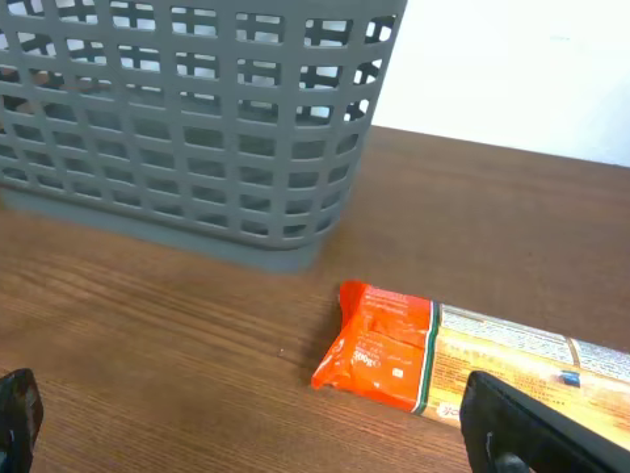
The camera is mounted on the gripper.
The distance from the fingertips to the orange pasta packet located at (408, 348) is 19.0 cm.
